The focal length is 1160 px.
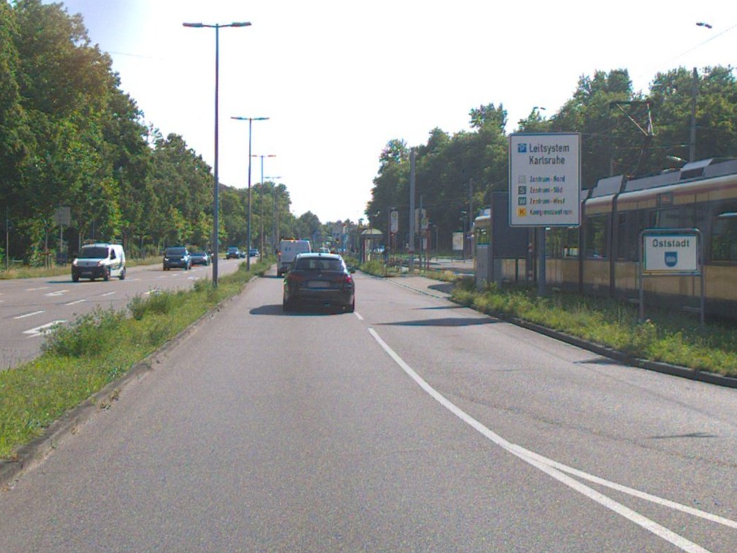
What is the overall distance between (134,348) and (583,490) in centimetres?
978

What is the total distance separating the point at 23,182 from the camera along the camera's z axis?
70.8 m

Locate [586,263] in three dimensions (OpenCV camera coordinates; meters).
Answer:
(6.46, -0.39, 34.78)

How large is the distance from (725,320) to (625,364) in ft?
20.8

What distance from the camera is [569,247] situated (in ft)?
129

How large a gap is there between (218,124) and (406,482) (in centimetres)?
3229

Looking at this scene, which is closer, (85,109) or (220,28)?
(220,28)

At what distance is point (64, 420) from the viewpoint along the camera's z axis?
962 cm

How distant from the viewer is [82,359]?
1448 cm

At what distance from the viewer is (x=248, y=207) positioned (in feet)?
220

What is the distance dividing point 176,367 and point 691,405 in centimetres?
657

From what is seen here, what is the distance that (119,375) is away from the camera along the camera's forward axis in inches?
510

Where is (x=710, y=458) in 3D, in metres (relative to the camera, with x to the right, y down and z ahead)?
(2.59, 1.31, 8.96)

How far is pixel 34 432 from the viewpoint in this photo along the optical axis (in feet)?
28.9

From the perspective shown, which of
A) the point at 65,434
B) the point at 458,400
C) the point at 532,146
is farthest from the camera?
the point at 532,146

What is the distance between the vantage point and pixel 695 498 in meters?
7.37

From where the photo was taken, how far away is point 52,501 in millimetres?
6969

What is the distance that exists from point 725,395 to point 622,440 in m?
4.24

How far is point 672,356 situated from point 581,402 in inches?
202

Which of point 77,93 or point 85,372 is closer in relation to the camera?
point 85,372

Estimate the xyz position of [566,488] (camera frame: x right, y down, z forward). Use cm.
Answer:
(129, 132, 768)

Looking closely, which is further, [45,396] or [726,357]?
[726,357]

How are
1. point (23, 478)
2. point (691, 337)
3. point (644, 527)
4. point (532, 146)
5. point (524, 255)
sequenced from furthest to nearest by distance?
1. point (524, 255)
2. point (532, 146)
3. point (691, 337)
4. point (23, 478)
5. point (644, 527)
